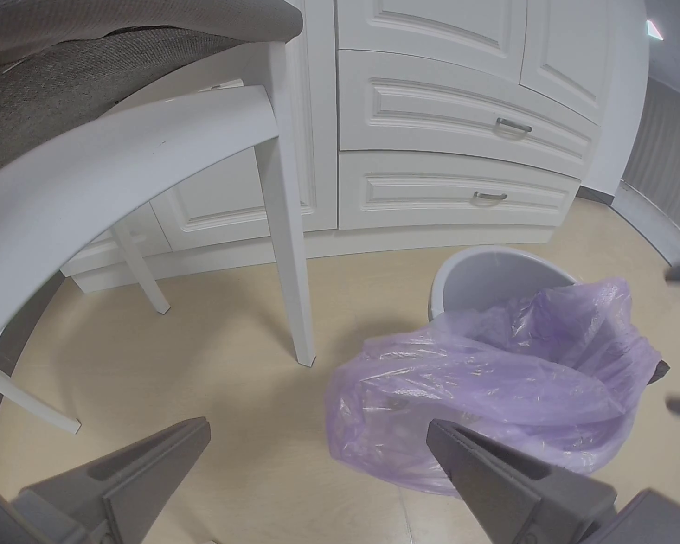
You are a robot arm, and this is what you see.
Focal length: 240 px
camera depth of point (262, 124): 14.7cm.
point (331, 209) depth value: 53.0cm.
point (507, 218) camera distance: 63.0cm.
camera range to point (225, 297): 51.0cm.
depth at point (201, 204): 45.4cm.
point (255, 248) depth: 56.2cm.
